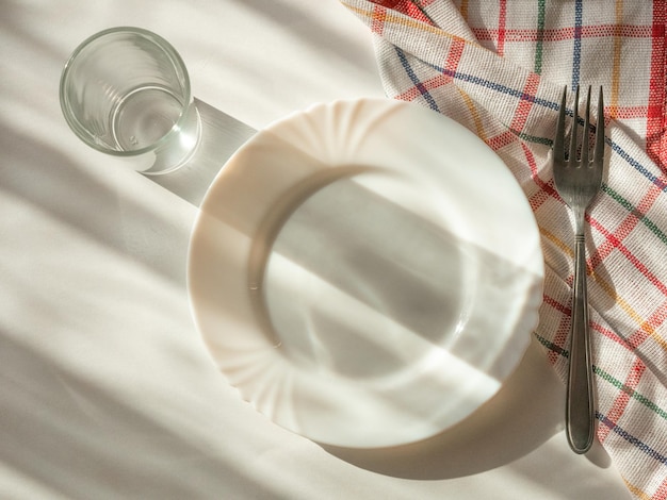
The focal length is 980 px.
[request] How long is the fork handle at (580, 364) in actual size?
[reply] 11 centimeters
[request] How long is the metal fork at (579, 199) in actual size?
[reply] 19 centimeters
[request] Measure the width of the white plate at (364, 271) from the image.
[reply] 19 centimeters
